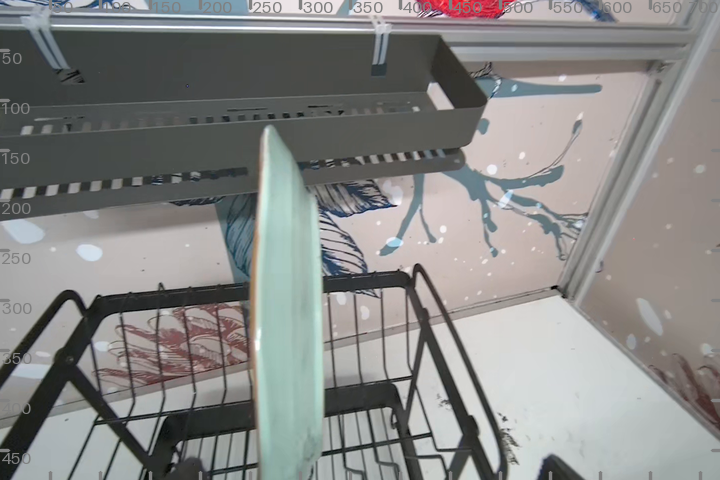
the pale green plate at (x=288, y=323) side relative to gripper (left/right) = left
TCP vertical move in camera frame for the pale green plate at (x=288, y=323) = up
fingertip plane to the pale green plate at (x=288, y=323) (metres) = 0.03
